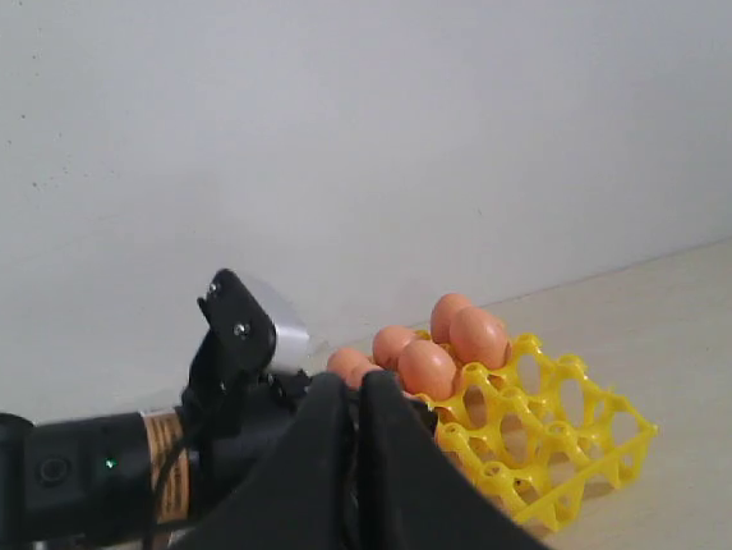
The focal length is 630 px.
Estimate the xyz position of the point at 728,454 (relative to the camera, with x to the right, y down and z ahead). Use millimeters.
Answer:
(215, 106, 386)

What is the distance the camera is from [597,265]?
625 millimetres

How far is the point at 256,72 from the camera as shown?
55.2cm

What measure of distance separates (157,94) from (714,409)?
0.508 meters

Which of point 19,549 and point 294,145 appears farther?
point 294,145

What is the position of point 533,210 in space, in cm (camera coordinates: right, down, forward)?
(16.0, -6.2, 60.3)

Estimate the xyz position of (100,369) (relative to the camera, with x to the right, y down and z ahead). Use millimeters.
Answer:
(-301, 106, 719)

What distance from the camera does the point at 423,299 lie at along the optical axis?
0.658 metres

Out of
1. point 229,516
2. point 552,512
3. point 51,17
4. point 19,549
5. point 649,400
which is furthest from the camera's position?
point 51,17

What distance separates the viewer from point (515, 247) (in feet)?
2.039

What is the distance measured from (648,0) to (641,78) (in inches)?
2.47

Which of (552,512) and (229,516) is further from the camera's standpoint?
(552,512)

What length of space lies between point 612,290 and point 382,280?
221 mm

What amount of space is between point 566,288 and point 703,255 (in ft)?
0.412

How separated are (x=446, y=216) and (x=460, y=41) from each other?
0.163 metres

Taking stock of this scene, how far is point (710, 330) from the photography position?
49.9cm

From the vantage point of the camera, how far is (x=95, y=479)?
0.270m

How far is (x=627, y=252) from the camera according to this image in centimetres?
61.7

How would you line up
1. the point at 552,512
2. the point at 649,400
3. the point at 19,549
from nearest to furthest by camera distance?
the point at 19,549
the point at 552,512
the point at 649,400

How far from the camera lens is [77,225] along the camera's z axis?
2.078 ft

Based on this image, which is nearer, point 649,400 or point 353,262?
point 649,400

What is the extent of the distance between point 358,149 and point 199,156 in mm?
151

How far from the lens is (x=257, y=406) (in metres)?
0.299
